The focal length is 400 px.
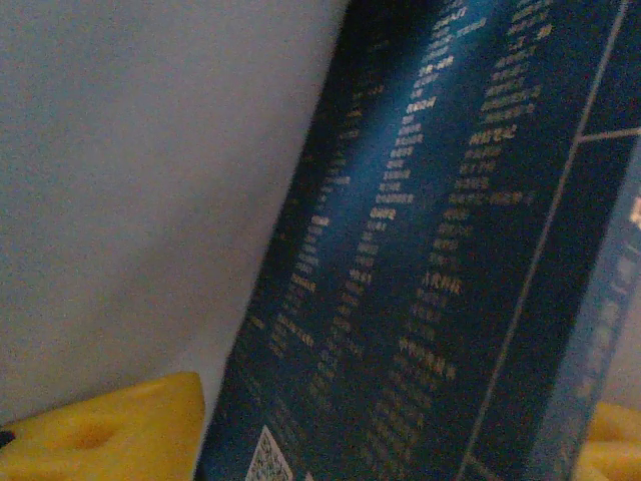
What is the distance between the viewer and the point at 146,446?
68mm

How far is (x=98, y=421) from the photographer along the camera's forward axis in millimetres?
71

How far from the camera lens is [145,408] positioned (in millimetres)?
72

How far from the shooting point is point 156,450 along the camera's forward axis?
0.234 feet

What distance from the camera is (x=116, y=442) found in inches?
2.43

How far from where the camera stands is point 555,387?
5.0cm

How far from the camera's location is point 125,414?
71 millimetres

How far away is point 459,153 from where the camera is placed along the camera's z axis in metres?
0.074

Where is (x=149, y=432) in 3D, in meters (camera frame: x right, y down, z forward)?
(-0.030, 0.033, 0.069)

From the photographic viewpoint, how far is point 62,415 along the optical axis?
0.070 meters
